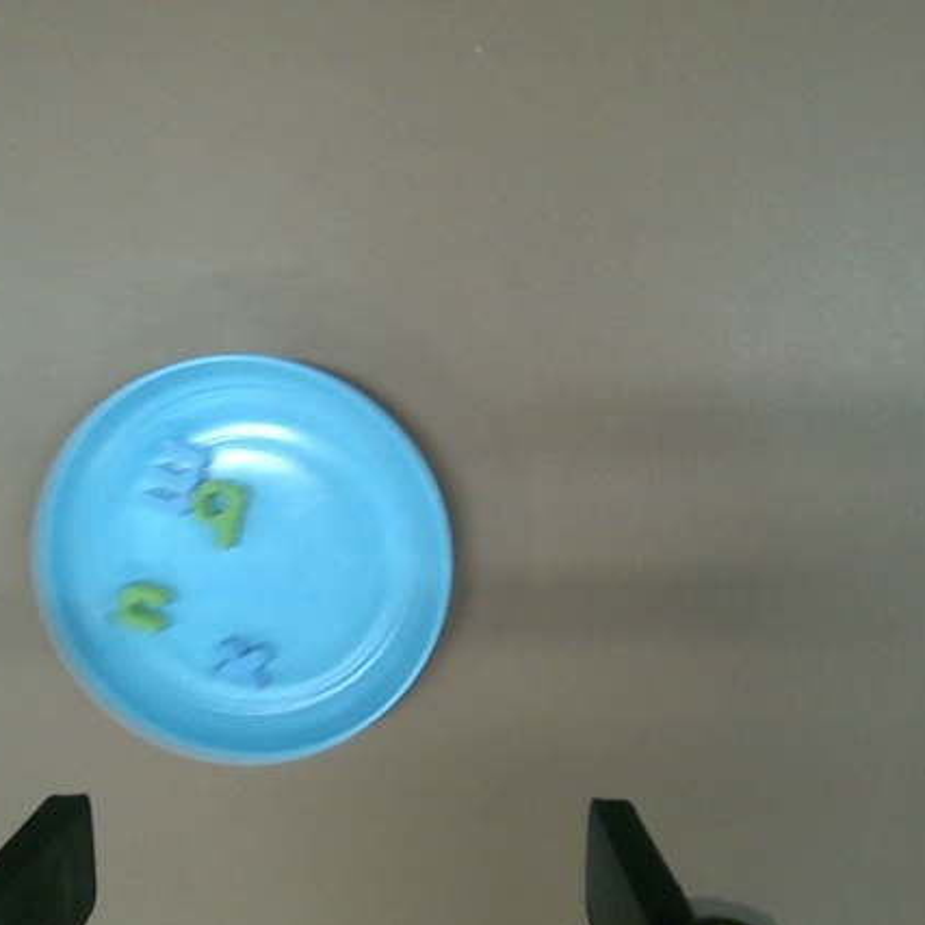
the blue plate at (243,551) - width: 7.9 inches.
